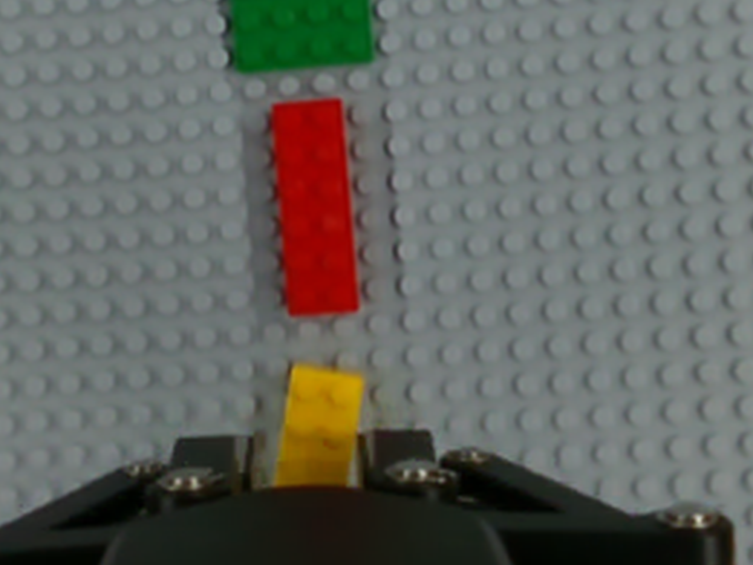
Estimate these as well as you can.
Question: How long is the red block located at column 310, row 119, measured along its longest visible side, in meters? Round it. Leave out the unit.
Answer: 0.05

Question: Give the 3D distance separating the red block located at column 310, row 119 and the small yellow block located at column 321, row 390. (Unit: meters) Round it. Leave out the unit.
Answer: 0.06

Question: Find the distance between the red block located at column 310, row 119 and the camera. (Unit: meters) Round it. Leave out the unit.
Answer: 0.29

